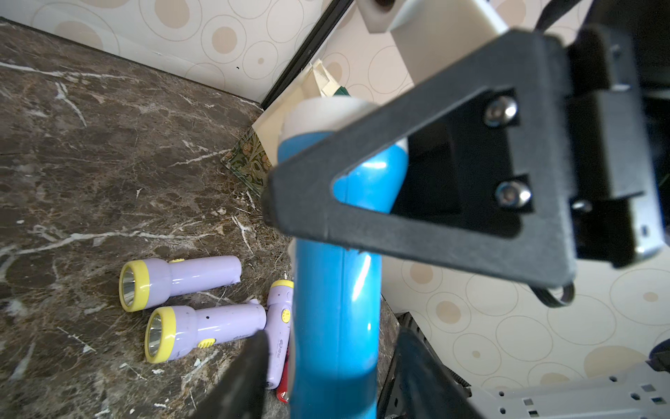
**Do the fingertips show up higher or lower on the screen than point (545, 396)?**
The fingertips are higher in the frame.

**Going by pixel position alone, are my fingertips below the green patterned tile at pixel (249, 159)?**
Yes.

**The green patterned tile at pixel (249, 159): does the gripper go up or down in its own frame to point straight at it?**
Go down.

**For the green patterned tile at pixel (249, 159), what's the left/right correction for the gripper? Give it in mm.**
156mm left, more or less.

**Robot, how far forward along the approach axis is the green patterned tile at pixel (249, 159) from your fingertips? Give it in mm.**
Roughly 376mm ahead of the tips.

